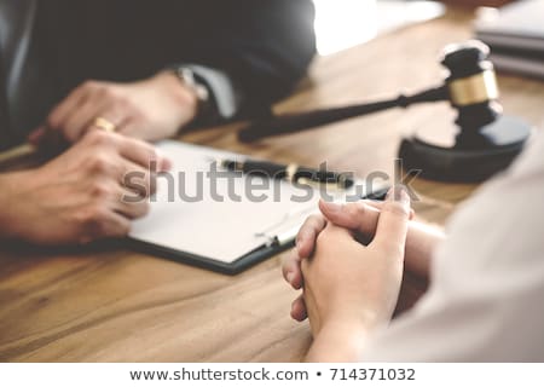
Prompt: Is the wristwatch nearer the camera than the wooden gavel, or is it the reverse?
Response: The wooden gavel.

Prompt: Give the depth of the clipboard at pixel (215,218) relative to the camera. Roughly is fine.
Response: About 122 centimetres.

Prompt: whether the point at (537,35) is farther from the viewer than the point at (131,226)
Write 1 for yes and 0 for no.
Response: 1

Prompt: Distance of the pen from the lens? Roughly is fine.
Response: About 129 centimetres.

